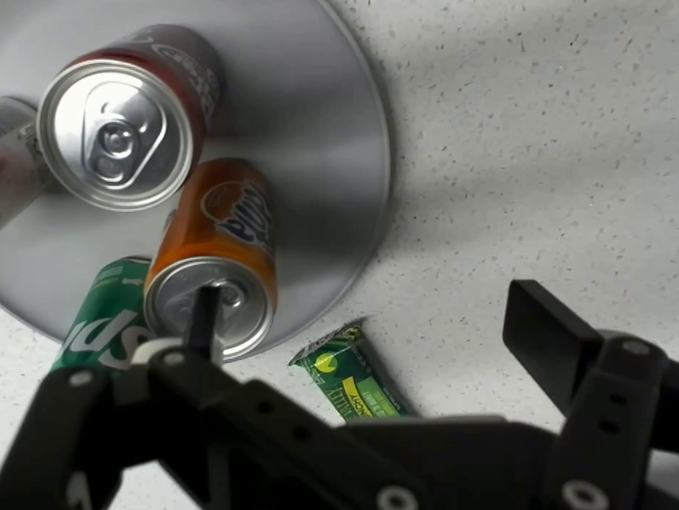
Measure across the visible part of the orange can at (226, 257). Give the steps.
True span ≈ 5.2 cm
Edge pixels: (164, 235), (275, 274)
Span in pixels = √((275 - 164)² + (274 - 235)²) = 118 px
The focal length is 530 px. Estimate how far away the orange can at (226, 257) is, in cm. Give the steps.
Distance from the camera = focal length × true span / span in pixels = 530 × 5.2 / 118 = 23.4 cm
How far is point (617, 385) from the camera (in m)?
0.093
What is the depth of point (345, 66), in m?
0.264
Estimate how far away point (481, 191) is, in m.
0.305
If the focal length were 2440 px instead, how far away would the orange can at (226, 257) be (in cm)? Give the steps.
Distance from the camera = focal length × true span / span in pixels = 2440 × 5.2 / 118 = 107.5 cm
